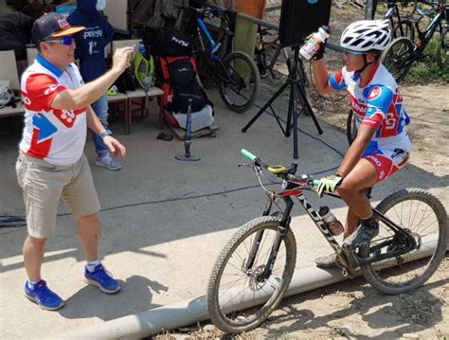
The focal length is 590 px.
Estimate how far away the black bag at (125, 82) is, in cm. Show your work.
Opposite edges: (117, 89), (135, 78)
Physical size ≈ 22.6 cm
Size in pixels = √((135 - 117)² + (89 - 78)²) = 21 px
Distance = focal length × physical size / size in pixels = 590 × 22.6 / 21 = 635.0 cm
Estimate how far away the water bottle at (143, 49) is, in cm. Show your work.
Opposite edges: (142, 40), (142, 55)
Physical size ≈ 16.2 cm
Size in pixels = 55 - 40 = 15 px
Distance = focal length × physical size / size in pixels = 590 × 16.2 / 15 = 637.2 cm
